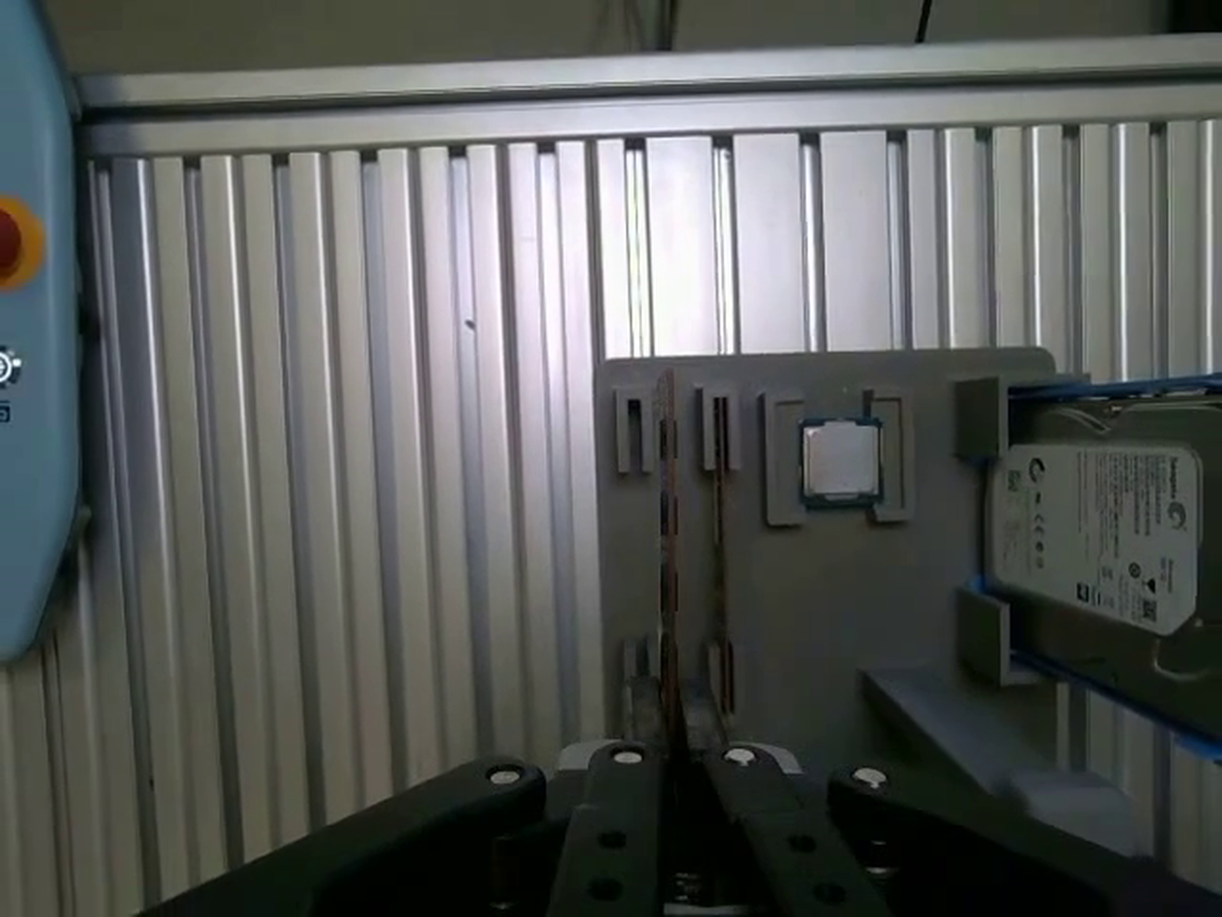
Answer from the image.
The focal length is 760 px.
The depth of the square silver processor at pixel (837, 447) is 32.4 centimeters.
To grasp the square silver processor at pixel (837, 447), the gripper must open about 3.3 centimeters.
